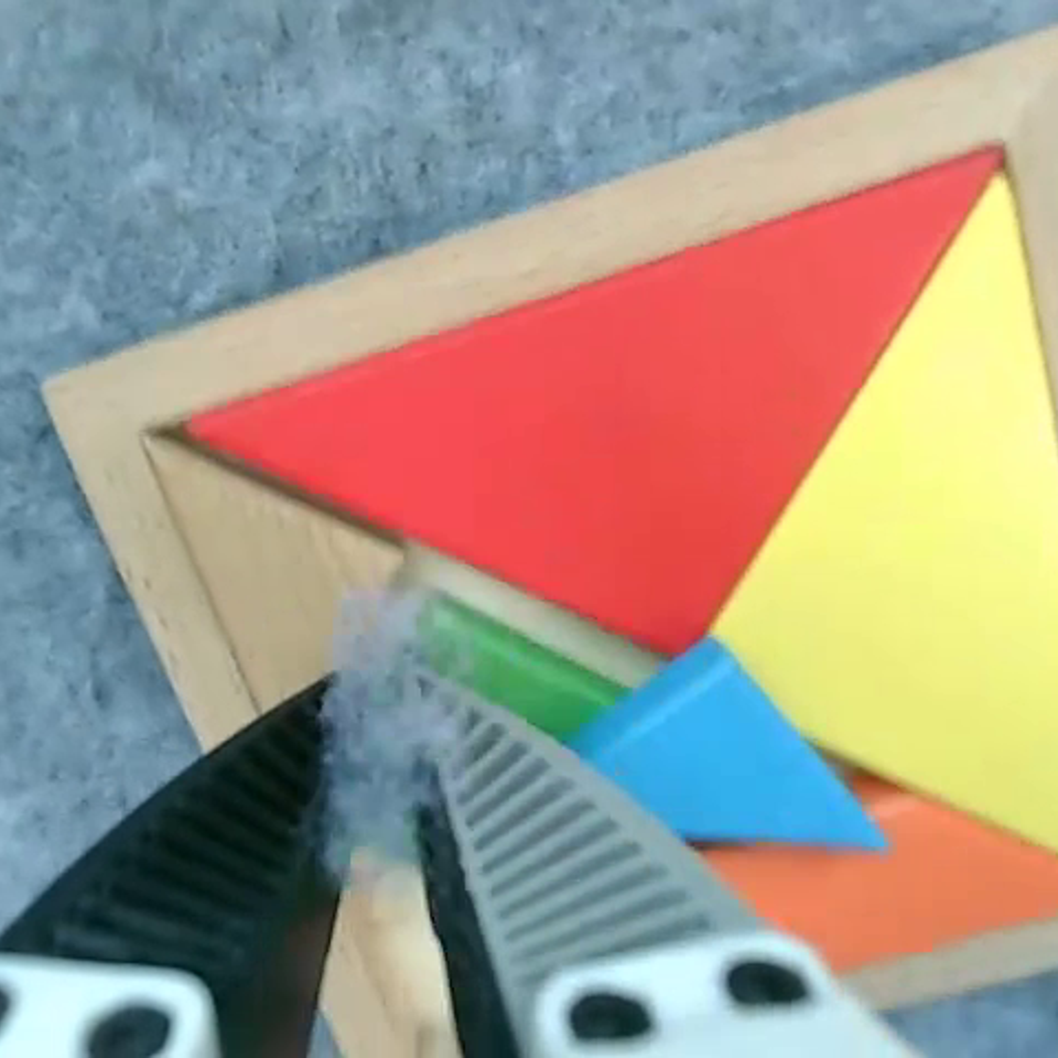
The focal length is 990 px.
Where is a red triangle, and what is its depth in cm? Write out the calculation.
Pixel: (602, 441)
Edge pixels: (593, 286), (706, 624)
Size in pixels = sqrt((706 - 593)**2 + (624 - 286)**2) = 356 px
Actual size ~ 4.3 cm
Distance from the camera = focal length * actual size / size in pixels = 990 * 4.3 / 356 = 12.0 cm
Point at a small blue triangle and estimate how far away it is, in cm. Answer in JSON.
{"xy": [699, 748], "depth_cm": 12.0}
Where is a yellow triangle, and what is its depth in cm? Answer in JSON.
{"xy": [907, 616], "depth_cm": 12.1}
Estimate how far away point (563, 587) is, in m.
0.121
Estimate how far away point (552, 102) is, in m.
0.114
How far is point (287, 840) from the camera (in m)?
0.097
